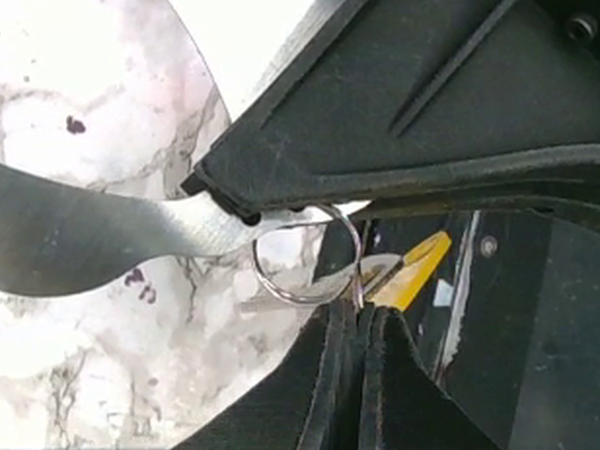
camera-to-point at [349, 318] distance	131 mm.
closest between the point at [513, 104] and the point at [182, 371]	The point at [513, 104].
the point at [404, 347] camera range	113 mm.
